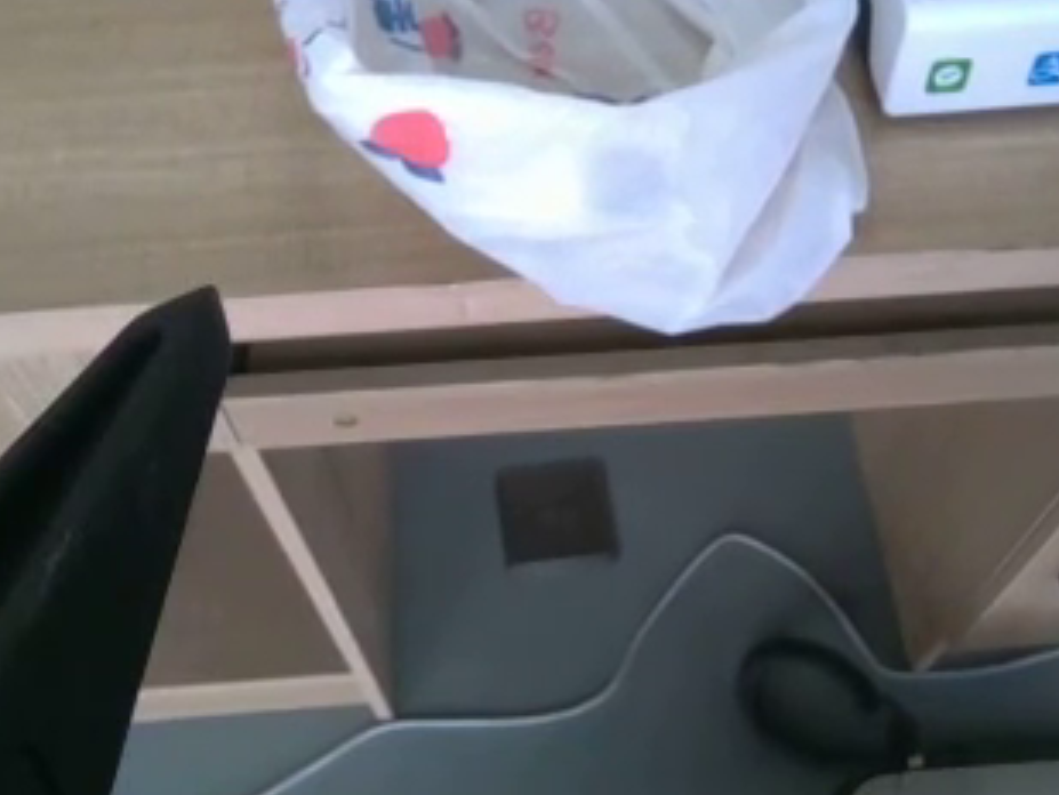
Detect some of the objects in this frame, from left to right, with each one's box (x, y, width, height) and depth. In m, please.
1. black object: [494, 459, 126, 106], 1.165 m
2. black object: [737, 637, 181, 137], 1.061 m

